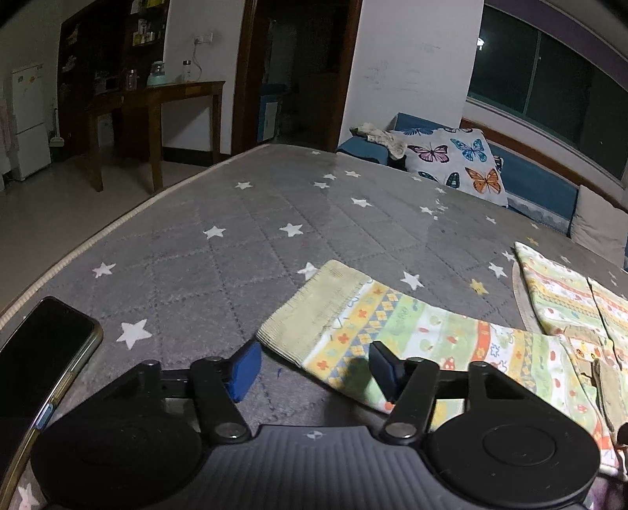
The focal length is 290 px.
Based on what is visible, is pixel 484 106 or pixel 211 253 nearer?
pixel 211 253

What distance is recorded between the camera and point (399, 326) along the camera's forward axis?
0.197 m

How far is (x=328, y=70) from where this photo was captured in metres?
2.917

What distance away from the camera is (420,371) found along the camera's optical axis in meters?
0.093

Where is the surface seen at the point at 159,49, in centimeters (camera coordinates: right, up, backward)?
(-139.7, 202.5, -172.4)

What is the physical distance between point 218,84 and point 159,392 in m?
2.362

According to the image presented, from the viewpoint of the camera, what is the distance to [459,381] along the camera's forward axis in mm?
93

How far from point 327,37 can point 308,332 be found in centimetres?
388.5

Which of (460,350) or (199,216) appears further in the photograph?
(199,216)

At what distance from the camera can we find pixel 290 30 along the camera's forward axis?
277.6 cm

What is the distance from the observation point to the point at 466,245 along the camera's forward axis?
32.9cm

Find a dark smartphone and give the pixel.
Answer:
(43, 361)

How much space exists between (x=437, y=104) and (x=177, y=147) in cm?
213.4

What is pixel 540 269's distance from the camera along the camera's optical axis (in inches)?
12.51

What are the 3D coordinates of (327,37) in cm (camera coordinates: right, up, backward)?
(13.2, 293.2, -268.7)

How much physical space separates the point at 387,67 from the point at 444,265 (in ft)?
5.927

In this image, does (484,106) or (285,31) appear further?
(285,31)

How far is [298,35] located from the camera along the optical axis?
9.123 feet
